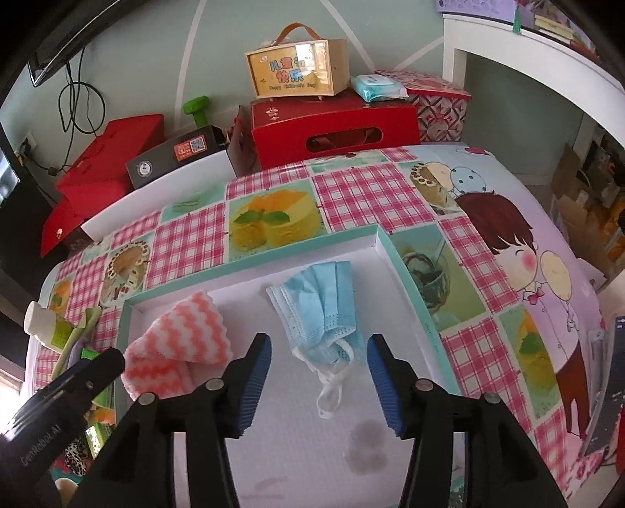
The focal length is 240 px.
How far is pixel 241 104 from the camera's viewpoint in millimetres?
506

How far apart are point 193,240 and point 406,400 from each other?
29.9cm

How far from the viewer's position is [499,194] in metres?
0.25

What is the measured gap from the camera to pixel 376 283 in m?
0.21

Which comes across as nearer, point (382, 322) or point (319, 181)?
point (382, 322)

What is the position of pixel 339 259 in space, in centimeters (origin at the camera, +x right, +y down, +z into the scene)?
(2.2, -1.6, 23.1)

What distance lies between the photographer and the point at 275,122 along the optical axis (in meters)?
0.36

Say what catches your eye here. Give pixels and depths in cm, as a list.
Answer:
- tray floor [305, 449]: 14.7 cm

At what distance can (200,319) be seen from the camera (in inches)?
6.71

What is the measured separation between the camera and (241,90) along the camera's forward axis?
0.47m

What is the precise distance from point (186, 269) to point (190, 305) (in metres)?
0.10

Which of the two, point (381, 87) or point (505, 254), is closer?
point (505, 254)

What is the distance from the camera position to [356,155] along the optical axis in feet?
1.10

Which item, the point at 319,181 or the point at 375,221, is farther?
the point at 319,181

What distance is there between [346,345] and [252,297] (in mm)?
104

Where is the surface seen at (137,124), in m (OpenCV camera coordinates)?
(-0.459, -0.386, 0.390)

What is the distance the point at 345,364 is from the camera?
0.534 feet

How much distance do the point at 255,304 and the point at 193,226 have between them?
0.537ft
